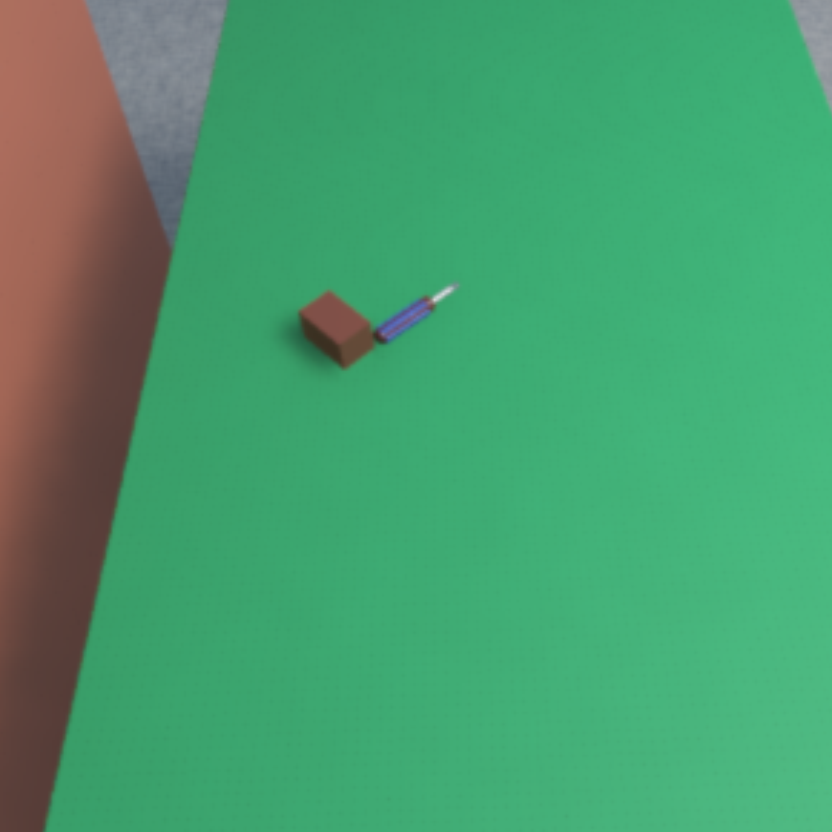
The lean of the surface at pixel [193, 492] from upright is 90°.
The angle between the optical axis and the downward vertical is 37°.
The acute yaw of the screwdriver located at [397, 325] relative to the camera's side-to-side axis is 40°.
